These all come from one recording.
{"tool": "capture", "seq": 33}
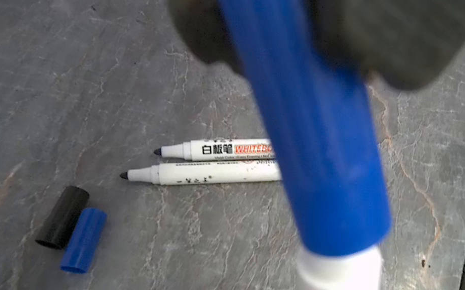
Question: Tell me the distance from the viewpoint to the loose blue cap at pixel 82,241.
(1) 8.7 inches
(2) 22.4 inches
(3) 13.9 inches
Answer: 1

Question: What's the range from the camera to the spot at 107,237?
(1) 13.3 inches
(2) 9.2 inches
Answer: 2

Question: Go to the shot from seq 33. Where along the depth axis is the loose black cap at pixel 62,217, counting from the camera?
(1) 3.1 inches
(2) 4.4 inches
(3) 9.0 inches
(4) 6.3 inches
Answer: 3

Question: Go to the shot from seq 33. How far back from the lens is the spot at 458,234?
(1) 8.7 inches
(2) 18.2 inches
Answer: 1

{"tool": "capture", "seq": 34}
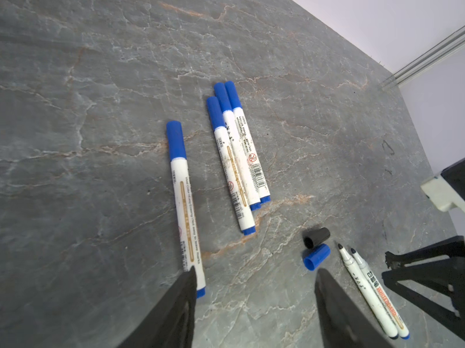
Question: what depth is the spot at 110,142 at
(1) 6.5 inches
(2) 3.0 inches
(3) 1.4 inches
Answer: 1

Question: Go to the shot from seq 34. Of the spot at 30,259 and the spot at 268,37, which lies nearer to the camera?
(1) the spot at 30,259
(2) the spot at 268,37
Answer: 1

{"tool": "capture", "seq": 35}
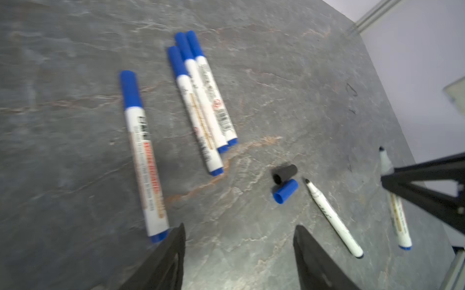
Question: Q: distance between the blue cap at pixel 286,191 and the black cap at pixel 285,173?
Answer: 0.8 inches

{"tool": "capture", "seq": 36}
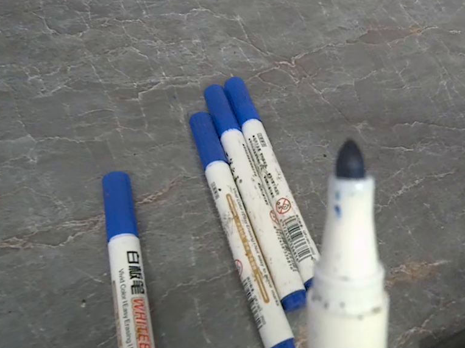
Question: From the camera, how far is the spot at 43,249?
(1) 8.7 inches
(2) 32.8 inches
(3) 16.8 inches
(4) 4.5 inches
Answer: 1

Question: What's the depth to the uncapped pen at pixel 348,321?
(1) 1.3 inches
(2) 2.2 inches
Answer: 2

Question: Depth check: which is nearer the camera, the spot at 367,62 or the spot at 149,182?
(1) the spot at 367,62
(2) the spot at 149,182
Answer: 2

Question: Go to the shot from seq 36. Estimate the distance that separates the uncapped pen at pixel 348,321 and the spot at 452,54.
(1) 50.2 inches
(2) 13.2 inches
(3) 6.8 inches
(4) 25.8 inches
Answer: 2

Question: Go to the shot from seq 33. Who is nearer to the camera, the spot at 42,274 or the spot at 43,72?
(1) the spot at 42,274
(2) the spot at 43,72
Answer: 1

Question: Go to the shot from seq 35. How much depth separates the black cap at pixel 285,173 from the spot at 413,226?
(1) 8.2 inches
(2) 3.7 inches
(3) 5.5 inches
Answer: 3

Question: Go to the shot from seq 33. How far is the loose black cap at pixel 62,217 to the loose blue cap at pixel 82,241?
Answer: 0.7 inches

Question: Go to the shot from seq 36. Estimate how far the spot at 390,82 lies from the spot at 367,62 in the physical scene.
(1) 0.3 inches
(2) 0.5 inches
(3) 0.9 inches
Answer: 3

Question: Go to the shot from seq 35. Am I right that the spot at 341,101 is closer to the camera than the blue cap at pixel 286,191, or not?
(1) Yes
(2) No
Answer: 2

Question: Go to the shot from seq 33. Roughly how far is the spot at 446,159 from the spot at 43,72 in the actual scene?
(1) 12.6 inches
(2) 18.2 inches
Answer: 1

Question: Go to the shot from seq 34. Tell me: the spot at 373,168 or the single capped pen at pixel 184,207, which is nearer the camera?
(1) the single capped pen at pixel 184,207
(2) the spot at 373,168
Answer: 1

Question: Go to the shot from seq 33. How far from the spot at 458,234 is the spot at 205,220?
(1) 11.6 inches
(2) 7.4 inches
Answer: 2

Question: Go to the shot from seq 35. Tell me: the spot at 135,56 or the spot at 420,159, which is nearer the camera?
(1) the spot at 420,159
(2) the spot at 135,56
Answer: 2

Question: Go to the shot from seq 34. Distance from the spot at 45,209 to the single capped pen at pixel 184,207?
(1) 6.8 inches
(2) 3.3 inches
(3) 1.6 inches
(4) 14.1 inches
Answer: 2

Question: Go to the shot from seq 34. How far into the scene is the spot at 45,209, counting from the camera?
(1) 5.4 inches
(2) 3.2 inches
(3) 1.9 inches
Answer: 1

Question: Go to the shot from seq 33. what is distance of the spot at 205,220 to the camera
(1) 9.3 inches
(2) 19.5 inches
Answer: 1

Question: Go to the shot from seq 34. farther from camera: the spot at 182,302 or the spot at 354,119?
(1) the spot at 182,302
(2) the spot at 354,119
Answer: 2

